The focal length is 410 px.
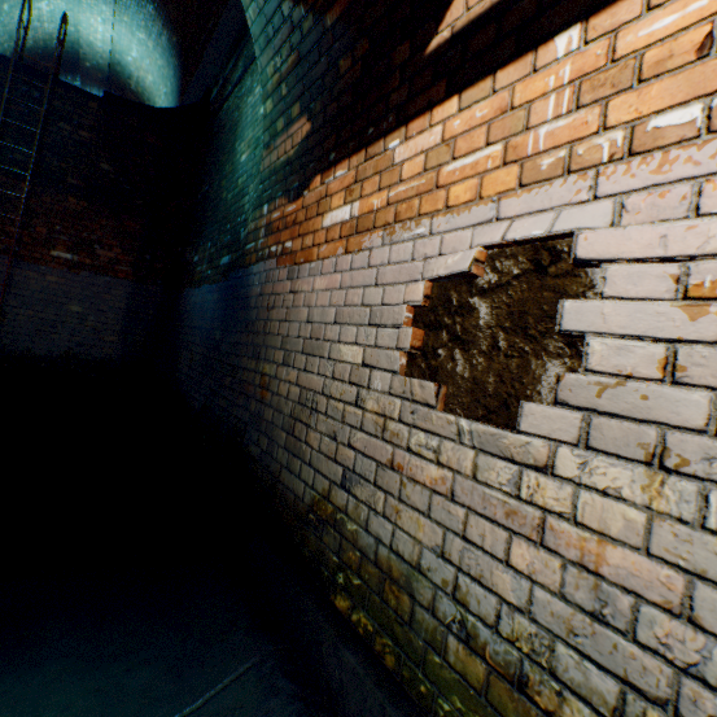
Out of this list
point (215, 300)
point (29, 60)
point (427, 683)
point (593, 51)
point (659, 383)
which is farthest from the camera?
point (29, 60)

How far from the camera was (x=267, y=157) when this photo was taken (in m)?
3.19

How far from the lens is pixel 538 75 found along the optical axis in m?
1.29

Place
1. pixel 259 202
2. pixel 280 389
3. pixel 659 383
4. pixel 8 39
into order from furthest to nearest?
1. pixel 8 39
2. pixel 259 202
3. pixel 280 389
4. pixel 659 383

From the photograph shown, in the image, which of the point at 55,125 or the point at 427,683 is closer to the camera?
the point at 427,683

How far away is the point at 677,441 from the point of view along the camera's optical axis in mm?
917

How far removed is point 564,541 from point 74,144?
7.75 meters

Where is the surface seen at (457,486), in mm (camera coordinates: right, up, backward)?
(314, -412, -1369)

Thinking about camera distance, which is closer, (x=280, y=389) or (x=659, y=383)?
(x=659, y=383)

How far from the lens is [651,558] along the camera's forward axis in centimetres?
93

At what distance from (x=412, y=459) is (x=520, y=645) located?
0.60 meters

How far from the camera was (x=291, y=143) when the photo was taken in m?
2.83

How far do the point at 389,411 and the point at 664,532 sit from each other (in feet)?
3.11

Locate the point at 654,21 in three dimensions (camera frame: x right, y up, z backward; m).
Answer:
(0.74, 0.84, -1.03)

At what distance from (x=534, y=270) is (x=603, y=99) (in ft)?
1.56

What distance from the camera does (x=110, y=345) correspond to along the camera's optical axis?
649 cm

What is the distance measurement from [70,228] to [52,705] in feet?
20.8

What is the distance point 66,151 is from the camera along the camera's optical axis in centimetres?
590

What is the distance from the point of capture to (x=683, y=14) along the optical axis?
3.22 feet

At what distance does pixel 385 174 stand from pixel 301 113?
1.19 meters

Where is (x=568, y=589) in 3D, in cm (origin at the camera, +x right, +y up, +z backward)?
(51, -56, -105)

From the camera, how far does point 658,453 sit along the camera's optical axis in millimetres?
942

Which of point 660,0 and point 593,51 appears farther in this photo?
point 593,51
